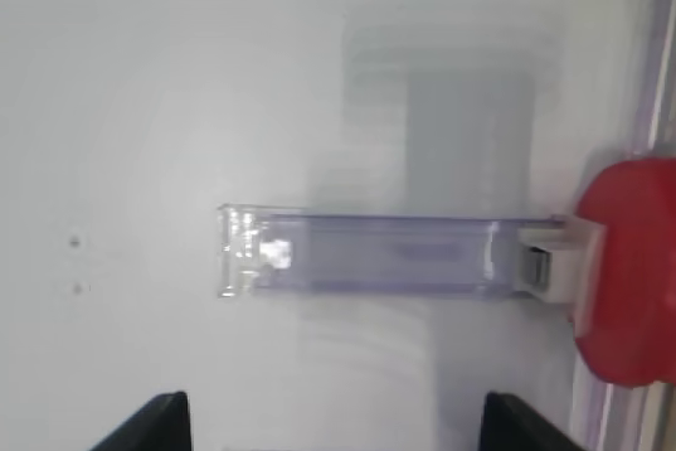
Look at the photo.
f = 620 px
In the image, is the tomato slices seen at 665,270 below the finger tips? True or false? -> False.
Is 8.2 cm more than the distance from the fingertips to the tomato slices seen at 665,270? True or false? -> False.
